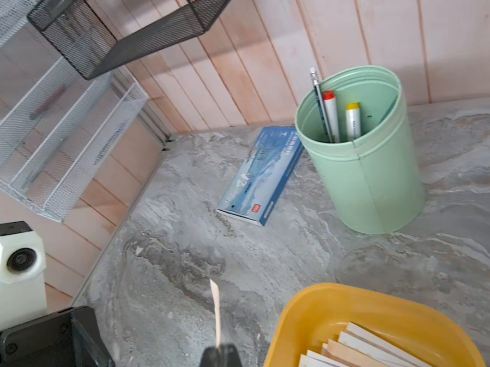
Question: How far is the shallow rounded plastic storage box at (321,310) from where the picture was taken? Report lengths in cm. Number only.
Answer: 34

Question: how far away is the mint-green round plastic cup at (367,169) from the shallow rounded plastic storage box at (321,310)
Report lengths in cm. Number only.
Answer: 15

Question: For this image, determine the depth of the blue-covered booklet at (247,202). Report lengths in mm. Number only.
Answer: 532

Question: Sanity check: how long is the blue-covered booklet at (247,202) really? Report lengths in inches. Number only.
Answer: 7

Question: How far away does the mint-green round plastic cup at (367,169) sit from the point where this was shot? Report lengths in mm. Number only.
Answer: 312

